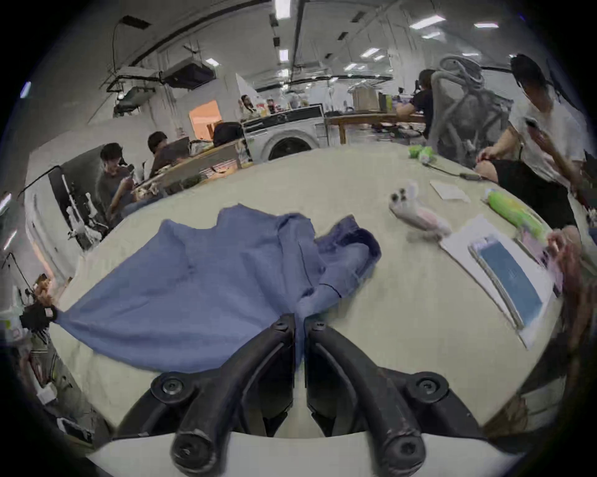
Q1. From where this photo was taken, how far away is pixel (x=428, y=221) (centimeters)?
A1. approx. 22 centimeters

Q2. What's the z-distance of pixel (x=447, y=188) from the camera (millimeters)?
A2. approx. 311 millimeters

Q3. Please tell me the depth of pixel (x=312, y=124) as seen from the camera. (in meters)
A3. approx. 1.10 meters

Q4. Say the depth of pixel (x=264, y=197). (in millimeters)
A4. approx. 466 millimeters

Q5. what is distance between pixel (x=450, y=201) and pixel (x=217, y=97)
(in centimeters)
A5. approx. 670 centimeters

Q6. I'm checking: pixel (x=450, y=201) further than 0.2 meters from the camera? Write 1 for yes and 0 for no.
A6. 1

